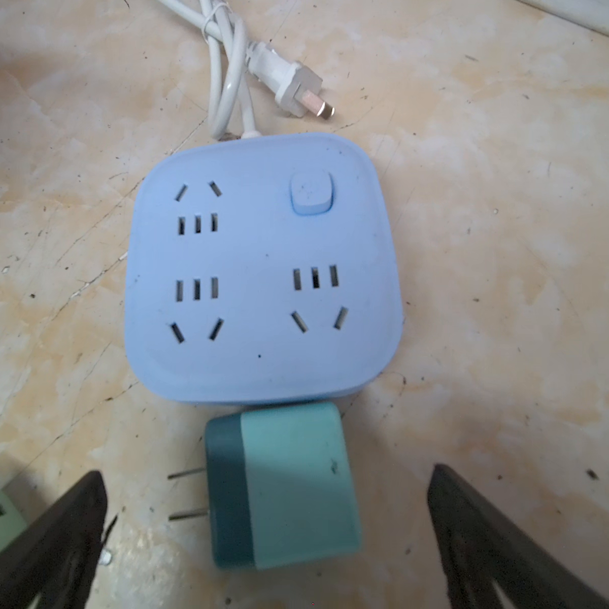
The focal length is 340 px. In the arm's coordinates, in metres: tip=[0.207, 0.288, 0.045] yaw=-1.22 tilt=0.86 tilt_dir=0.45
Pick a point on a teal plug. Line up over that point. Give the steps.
Teal plug: pixel (282, 510)
Spot straight below the gripper: (266, 490)
Offset right in the picture ≈ 0.006 m
Offset up in the picture ≈ -0.005 m
Picture right, in the arm's axes = (cos(yaw), sin(yaw)) = (cos(-1.22), sin(-1.22)) = (0.344, -0.939)
Picture up, in the arm's axes = (-sin(yaw), cos(yaw)) = (0.939, 0.344)
Move = offset right · picture right + offset up · picture up = 0.006 · (0.344, -0.939) + (-0.005) · (0.939, 0.344) = (-0.003, -0.007) m
Target = tip + move = (0.207, 0.288) + (-0.003, -0.007) = (0.204, 0.281) m
Distance to move = √((-0.003)² + (-0.007)²) = 0.008 m
Lined up before moving (within 0.02 m)? 0.008 < 0.02, so yes
